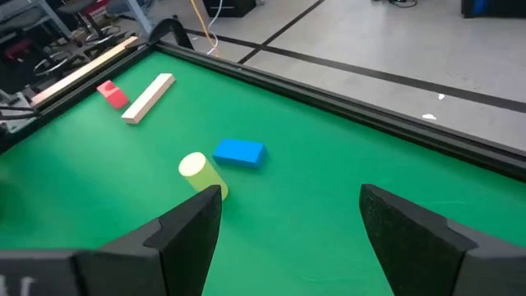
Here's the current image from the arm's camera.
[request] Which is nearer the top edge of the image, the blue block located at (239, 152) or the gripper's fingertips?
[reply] The blue block located at (239, 152)
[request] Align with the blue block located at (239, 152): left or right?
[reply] Left
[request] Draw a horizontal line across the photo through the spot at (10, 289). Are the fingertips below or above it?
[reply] Above
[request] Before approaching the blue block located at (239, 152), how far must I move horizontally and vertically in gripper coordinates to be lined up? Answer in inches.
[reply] Left: 1.6 inches, then down: 2.3 inches
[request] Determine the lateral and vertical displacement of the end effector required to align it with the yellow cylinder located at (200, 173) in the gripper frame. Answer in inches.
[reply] Left: 2.8 inches, then down: 2.2 inches
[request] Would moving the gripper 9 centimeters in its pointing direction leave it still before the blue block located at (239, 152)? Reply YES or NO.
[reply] YES
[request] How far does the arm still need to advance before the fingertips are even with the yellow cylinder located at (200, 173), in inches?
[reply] 5.3 inches
